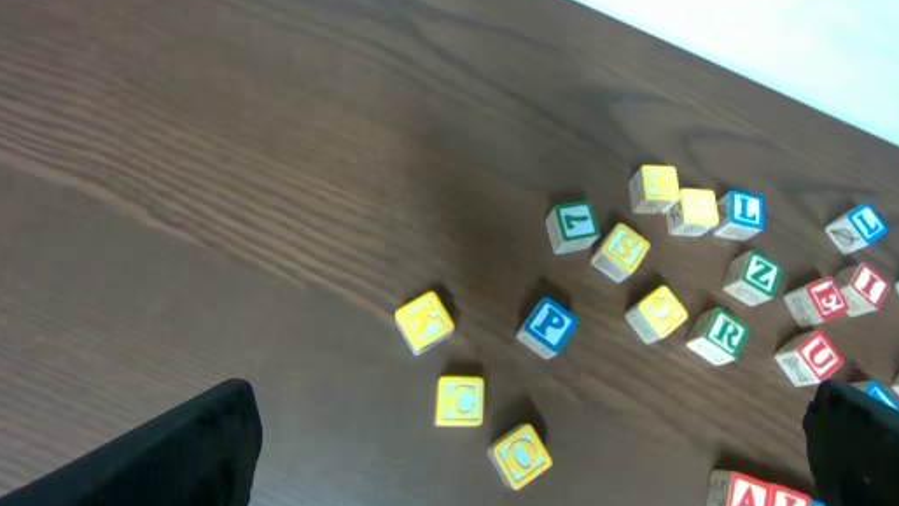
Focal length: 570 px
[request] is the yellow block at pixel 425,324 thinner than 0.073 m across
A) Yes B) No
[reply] A
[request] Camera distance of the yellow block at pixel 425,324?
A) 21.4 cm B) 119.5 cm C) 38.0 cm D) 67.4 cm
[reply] C
